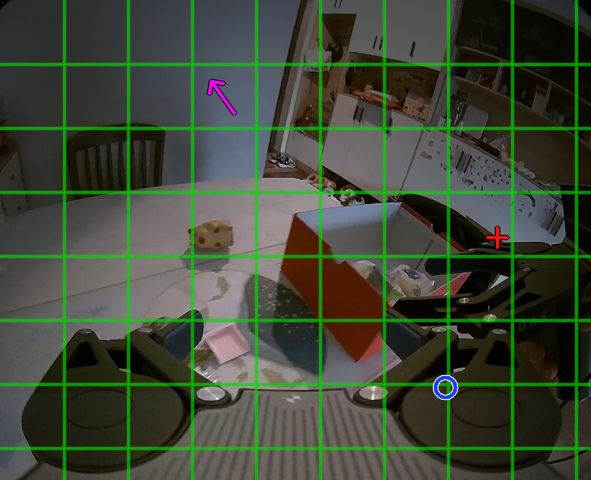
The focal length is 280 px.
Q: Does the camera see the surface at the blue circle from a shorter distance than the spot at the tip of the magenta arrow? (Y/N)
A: Y.
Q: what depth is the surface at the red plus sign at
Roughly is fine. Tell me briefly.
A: Its depth is about 1.52 m.
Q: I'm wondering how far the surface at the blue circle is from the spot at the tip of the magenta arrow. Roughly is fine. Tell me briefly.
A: The distance is about 1.31 m.
